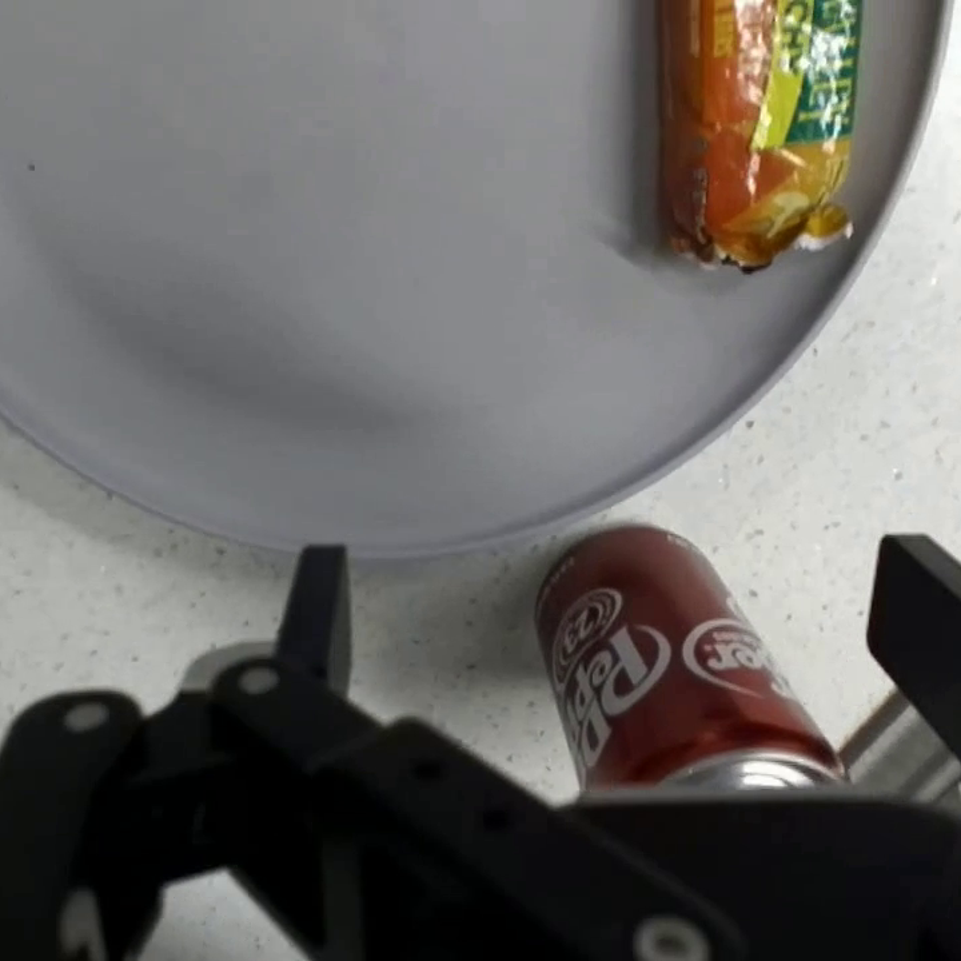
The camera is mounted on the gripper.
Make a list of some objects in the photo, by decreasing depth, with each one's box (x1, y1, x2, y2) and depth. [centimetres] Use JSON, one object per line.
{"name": "red soda can", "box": [535, 526, 844, 790], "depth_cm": 22.4}
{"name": "orange snack bar", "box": [658, 0, 862, 270], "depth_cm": 22.0}

